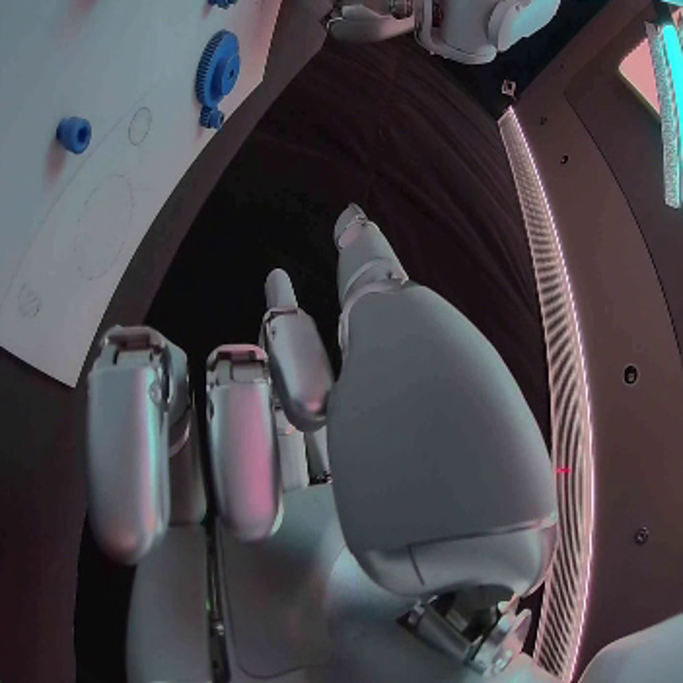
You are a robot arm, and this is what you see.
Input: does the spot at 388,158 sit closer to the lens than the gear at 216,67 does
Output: No
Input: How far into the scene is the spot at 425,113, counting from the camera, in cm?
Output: The depth is 129.6 centimeters.
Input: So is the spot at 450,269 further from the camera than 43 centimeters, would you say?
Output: Yes
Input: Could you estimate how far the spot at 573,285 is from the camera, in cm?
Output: About 142.9 centimeters from the camera.
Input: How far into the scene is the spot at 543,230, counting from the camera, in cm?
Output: The camera is 169.0 centimeters from the spot at 543,230.
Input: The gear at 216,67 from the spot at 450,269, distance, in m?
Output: They're about 1.057 meters apart.
